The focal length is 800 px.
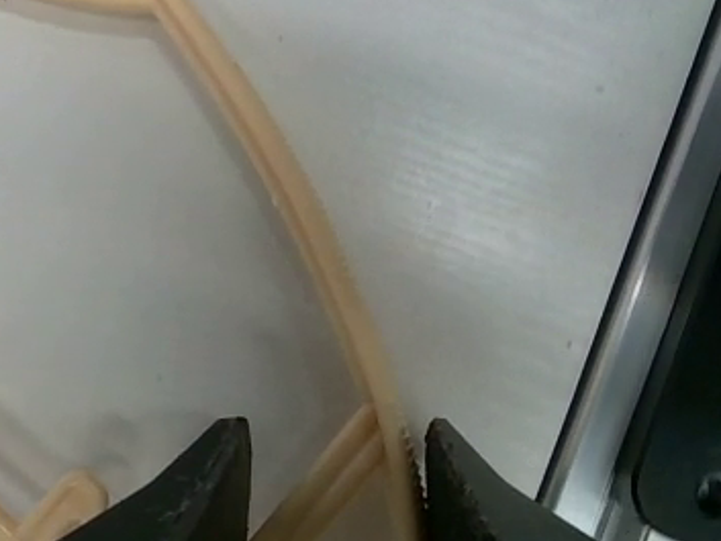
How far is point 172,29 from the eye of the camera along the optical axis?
16.3 centimetres

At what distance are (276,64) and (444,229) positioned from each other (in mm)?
47

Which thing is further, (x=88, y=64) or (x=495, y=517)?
(x=88, y=64)

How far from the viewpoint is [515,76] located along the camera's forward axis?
163mm

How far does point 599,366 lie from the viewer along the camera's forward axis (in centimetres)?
15.5

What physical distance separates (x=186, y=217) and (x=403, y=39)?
0.183 ft

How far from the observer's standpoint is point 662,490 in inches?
5.61

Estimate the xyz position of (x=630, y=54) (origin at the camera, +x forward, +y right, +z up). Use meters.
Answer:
(0.164, 0.053, 0.043)

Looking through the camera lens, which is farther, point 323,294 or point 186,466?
point 323,294

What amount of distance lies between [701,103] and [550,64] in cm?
3.0

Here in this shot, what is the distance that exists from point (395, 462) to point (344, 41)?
0.084 m

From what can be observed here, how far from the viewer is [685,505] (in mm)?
142

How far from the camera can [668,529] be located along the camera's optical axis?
14.2cm

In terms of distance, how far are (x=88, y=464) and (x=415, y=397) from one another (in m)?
0.065

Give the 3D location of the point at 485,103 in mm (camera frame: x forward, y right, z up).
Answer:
(162, 24, 33)

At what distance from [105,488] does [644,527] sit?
10.3 centimetres

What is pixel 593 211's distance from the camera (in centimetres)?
15.9

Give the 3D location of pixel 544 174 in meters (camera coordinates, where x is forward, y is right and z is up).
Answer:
(0.160, 0.036, 0.019)

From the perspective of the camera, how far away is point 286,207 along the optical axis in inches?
6.22

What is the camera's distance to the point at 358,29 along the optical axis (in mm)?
164

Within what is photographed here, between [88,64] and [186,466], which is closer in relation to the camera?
[186,466]
